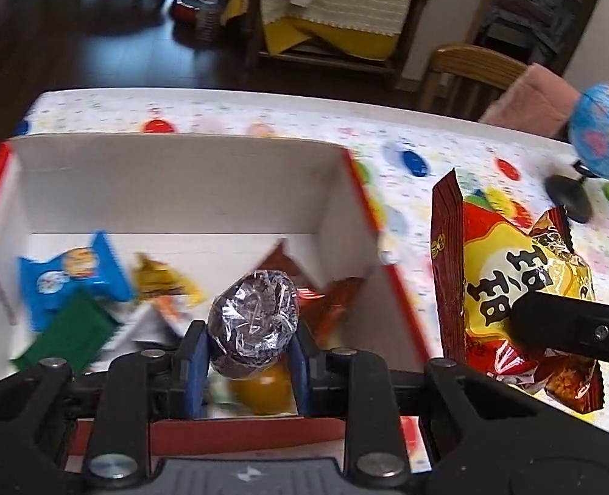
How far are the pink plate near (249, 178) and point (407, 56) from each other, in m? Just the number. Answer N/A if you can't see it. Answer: N/A
With the round foil-wrapped snack near (252, 319) as zero, what's the depth of point (273, 76), in m? Just the number. Answer N/A if you can't see it. Answer: 1.93
Point to a white cardboard box, then give the depth in m. Answer N/A if you can't see it. Answer: (179, 183), 0.36 m
Distance to point (186, 46) exceeds distance to the wooden chair near (472, 73) by how much, in m? Just the number. Answer N/A if you can't see it. Answer: 1.21
What depth would a depth sensor at the camera report for point (435, 60), in m? Just the number. Answer: 0.89
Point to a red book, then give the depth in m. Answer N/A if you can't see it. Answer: N/A
